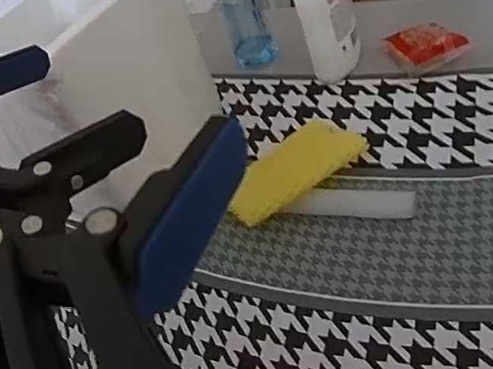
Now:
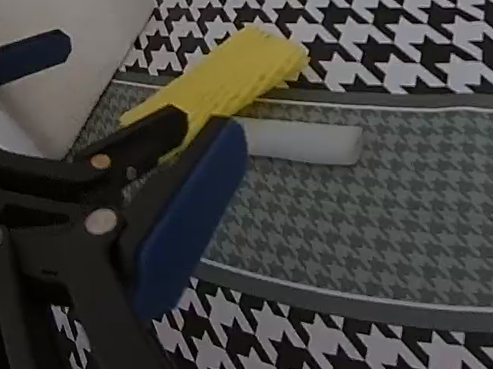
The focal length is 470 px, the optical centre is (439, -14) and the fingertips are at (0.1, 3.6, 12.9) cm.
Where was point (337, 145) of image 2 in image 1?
[397, 205]
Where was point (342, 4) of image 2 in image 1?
[385, 104]
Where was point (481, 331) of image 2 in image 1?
out of view
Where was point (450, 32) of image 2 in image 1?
[472, 123]
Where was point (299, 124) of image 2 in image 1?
[365, 192]
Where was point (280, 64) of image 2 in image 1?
[346, 151]
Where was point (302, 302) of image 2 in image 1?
[382, 313]
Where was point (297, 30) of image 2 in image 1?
[351, 124]
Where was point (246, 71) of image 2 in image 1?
[318, 156]
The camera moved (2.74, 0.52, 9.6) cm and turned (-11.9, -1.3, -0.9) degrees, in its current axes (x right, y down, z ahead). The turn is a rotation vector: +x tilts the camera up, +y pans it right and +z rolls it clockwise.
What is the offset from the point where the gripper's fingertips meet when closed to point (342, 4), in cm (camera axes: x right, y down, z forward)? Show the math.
Match in image 1: (385, 104)
Lens distortion: small
With the camera's turn undone = (385, 104) rotated by (11.9, 1.3, 0.9) degrees = (396, 3)
Disparity in x = 396 − 342 = 54 px
Pixels from centre = 396 − 439 = -43 px
Depth = (focal length × move right − pixels from centre × move ahead) / disparity = (470 × 2.74 − (-43) × 9.6) / 54 = (1287.8 − (-412.8)) / 54 = 1700.6 / 54 = 31.5 cm
Right of the camera = (x − centre x) × depth / focal length = (342 − 439) × 31.5 / 470 = -6.5 cm
Down from the camera = (y − centre y) × depth / focal length = (4 − (-14)) × 31.5 / 470 = 1.2 cm
Offset = (right, down, depth) − fingertips = (-6.5, 1.2, 31.5) − (0.1, 3.6, 12.9) = (-6.6, -2.4, 18.6) cm
If I closed now, would that point be between the fingertips? no
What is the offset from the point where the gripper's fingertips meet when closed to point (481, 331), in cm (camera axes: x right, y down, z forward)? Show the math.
Match in image 1: out of view, so can't triangulate
Estimated depth ≈ 14.2 cm
Right of the camera ≈ 1.6 cm
Down from the camera ≈ 13.1 cm
Offset = (right, down, depth) − fingertips = (1.6, 13.1, 14.2) − (0.1, 3.6, 12.9) = (1.5, 9.5, 1.3) cm
If I closed now, would that point be between the fingertips? no
